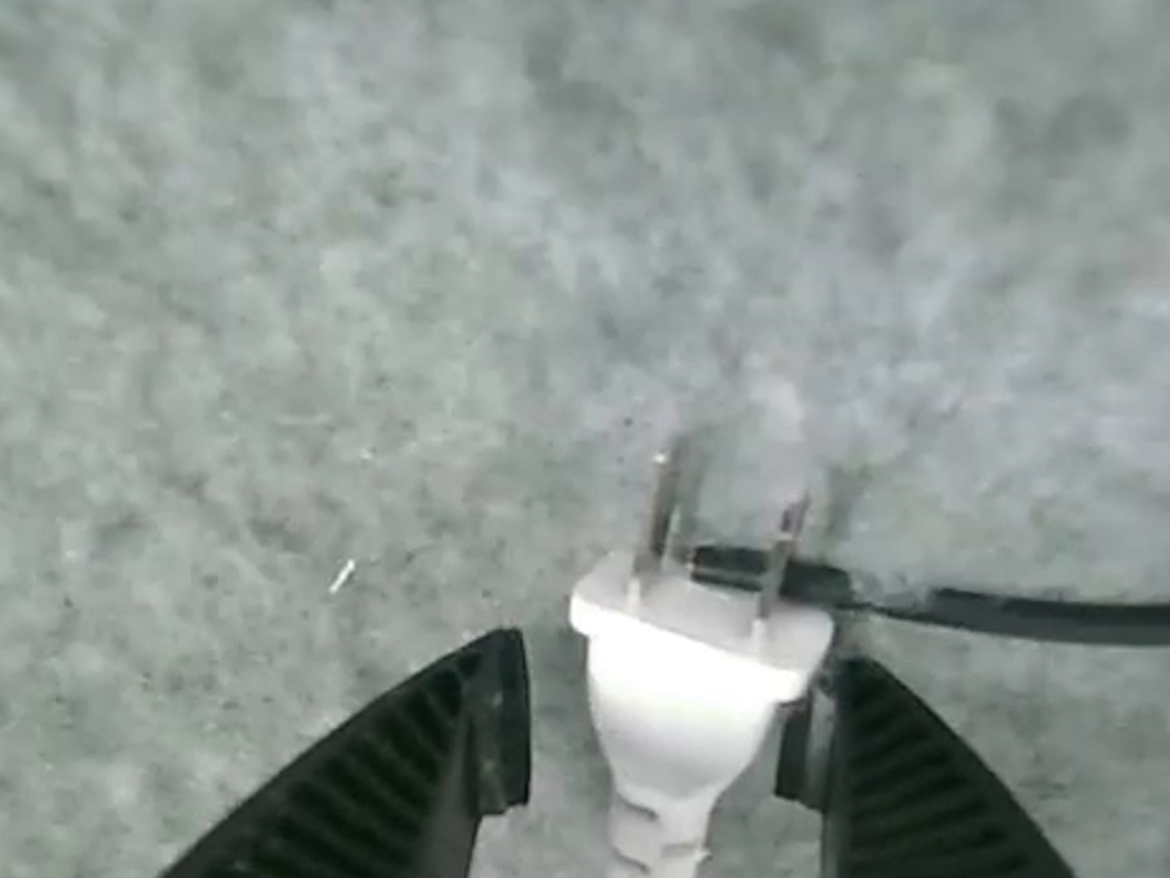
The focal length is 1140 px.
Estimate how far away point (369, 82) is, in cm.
10.1
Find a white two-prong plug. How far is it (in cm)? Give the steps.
Location: (696, 666)
Opposite edges: (571, 620), (767, 733)
Apparent span = √((767 - 571)² + (733 - 620)²) = 226 px
Real span ≈ 2.2 cm
Depth = focal length · real span / apparent span = 1140 · 2.2 / 226 = 11.1 cm
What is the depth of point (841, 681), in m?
0.11
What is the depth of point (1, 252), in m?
0.11
